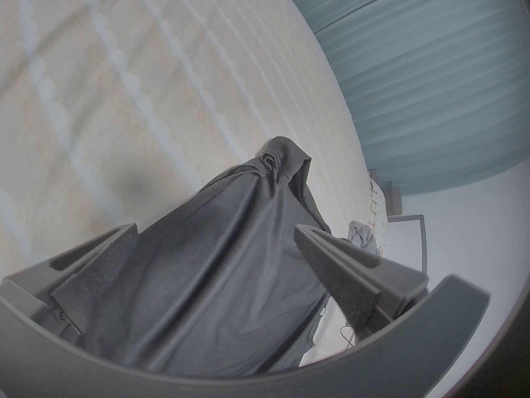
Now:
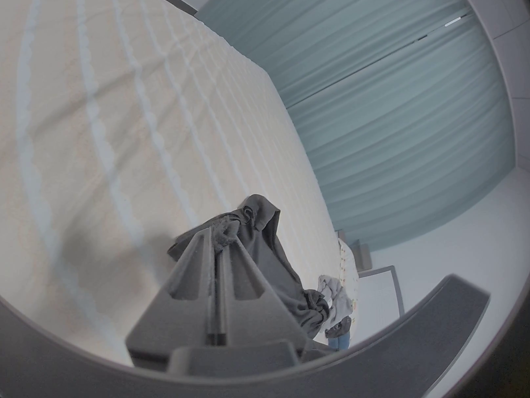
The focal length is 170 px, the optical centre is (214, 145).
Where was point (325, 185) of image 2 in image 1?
[359, 120]
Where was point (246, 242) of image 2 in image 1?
[267, 197]
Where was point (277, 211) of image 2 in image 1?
[307, 160]
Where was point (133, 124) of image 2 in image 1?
[91, 70]
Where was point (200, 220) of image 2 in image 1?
[202, 180]
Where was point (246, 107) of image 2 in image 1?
[262, 29]
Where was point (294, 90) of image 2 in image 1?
[318, 15]
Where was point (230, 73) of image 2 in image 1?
out of view
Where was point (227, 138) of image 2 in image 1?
[236, 66]
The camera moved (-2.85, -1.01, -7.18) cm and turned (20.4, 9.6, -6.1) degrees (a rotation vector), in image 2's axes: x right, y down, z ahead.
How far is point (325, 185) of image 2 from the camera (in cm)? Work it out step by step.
Match in image 1: (359, 120)
Lens distortion: too large to triangulate
Depth ≈ 135.9 cm
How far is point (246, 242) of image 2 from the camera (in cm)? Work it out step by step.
Match in image 1: (267, 197)
Lens distortion: too large to triangulate
Depth ≈ 25.7 cm
